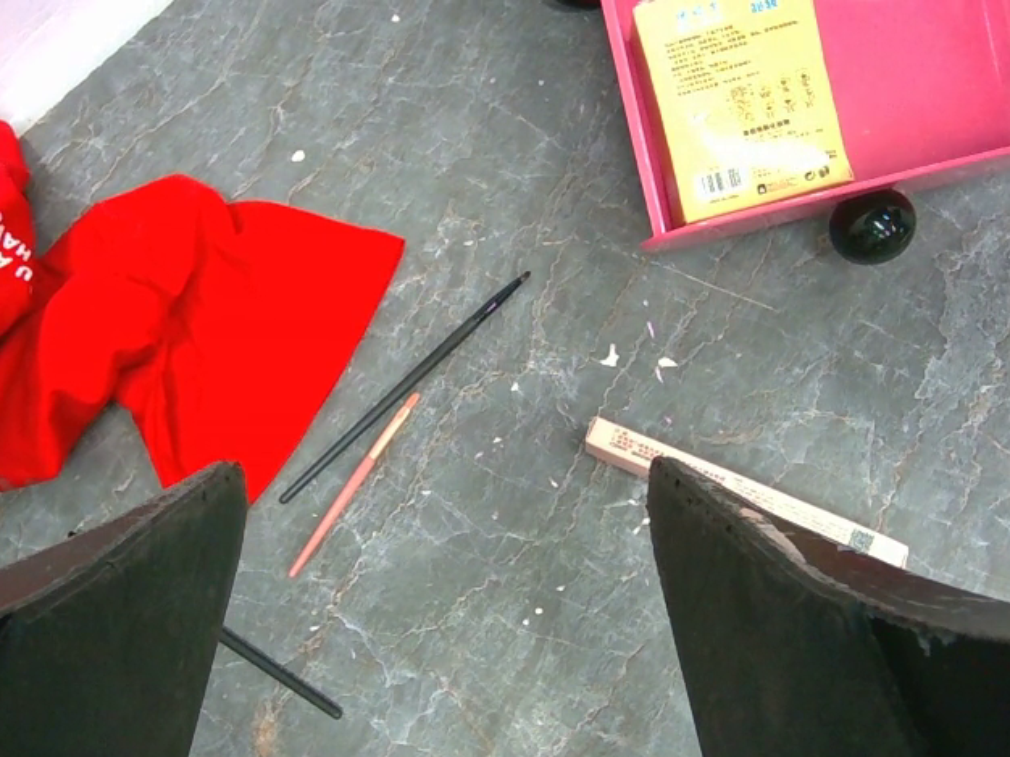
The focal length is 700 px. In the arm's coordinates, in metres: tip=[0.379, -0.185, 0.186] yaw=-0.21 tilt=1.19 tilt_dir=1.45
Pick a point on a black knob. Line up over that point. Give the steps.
Black knob: at (872, 226)
Going straight down, the gripper lands at: (530, 542)
Error right in the picture ~ 0.143 m
Error up in the picture ~ 0.113 m
Picture right, in the arm's axes = (cos(yaw), sin(yaw)) = (cos(-0.21), sin(-0.21)) = (0.978, -0.208)
Picture up, in the arm's axes = (-sin(yaw), cos(yaw)) = (0.208, 0.978)
Move = error right * picture right + error up * picture up = 0.143 * (0.978, -0.208) + 0.113 * (0.208, 0.978) = (0.163, 0.081) m
Target = tip + move = (0.379, -0.185) + (0.163, 0.081) = (0.542, -0.104) m
Length of the move = sqrt(0.163**2 + 0.081**2) = 0.182 m
Already lined up (within 0.02 m)? 0.182 >= 0.02, so no
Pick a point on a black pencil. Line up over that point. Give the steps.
Black pencil: at (454, 339)
Going straight down, the gripper lands at: (530, 542)
Error right in the picture ~ -0.033 m
Error up in the picture ~ 0.095 m
Picture right, in the arm's axes = (cos(yaw), sin(yaw)) = (cos(-0.21), sin(-0.21)) = (0.978, -0.208)
Picture up, in the arm's axes = (-sin(yaw), cos(yaw)) = (0.208, 0.978)
Move = error right * picture right + error up * picture up = -0.033 * (0.978, -0.208) + 0.095 * (0.208, 0.978) = (-0.013, 0.100) m
Target = tip + move = (0.379, -0.185) + (-0.013, 0.100) = (0.366, -0.085) m
Length of the move = sqrt((-0.013)**2 + 0.100**2) = 0.101 m
Already lined up (within 0.02 m)? 0.101 >= 0.02, so no
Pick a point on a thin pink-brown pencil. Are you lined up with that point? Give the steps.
Thin pink-brown pencil: at (400, 415)
Going straight down, the gripper lands at: (530, 542)
Error right in the picture ~ -0.059 m
Error up in the picture ~ 0.060 m
Picture right, in the arm's axes = (cos(yaw), sin(yaw)) = (cos(-0.21), sin(-0.21)) = (0.978, -0.208)
Picture up, in the arm's axes = (-sin(yaw), cos(yaw)) = (0.208, 0.978)
Move = error right * picture right + error up * picture up = -0.059 * (0.978, -0.208) + 0.060 * (0.208, 0.978) = (-0.045, 0.071) m
Target = tip + move = (0.379, -0.185) + (-0.045, 0.071) = (0.334, -0.114) m
Length of the move = sqrt((-0.045)**2 + 0.071**2) = 0.084 m
Lined up (within 0.02 m)? 0.084 >= 0.02, so no
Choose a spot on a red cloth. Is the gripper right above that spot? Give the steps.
Red cloth: at (192, 310)
Going straight down, the gripper lands at: (530, 542)
Error right in the picture ~ -0.171 m
Error up in the picture ~ 0.120 m
Picture right, in the arm's axes = (cos(yaw), sin(yaw)) = (cos(-0.21), sin(-0.21)) = (0.978, -0.208)
Picture up, in the arm's axes = (-sin(yaw), cos(yaw)) = (0.208, 0.978)
Move = error right * picture right + error up * picture up = -0.171 * (0.978, -0.208) + 0.120 * (0.208, 0.978) = (-0.142, 0.153) m
Target = tip + move = (0.379, -0.185) + (-0.142, 0.153) = (0.237, -0.032) m
Length of the move = sqrt((-0.142)**2 + 0.153**2) = 0.209 m
Lined up (within 0.02 m)? 0.209 >= 0.02, so no
